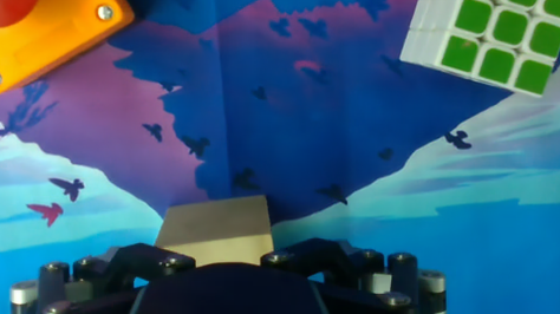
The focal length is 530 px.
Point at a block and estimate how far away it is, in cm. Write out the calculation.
Position in the image: (216, 230)
Edge pixels: (156, 241), (270, 228)
Apparent span = sqrt((270 - 156)**2 + (241 - 228)**2) = 115 px
Physical span ~ 5.7 cm
Depth = focal length * physical span / apparent span = 530 * 5.7 / 115 = 26.3 cm
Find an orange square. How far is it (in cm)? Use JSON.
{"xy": [12, 53], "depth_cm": 24.0}
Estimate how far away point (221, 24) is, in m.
0.302
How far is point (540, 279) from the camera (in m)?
0.328
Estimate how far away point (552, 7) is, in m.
0.250
